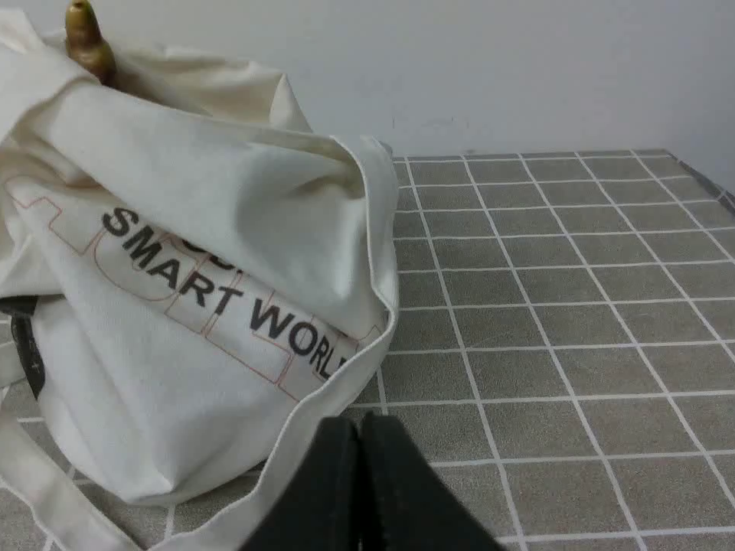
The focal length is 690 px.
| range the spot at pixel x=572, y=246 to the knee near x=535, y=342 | not in the image |
| lens-to-bag near x=169, y=305 distance | 0.264 m |
| distance from camera to the spot at pixel x=249, y=438 | 0.273 m |
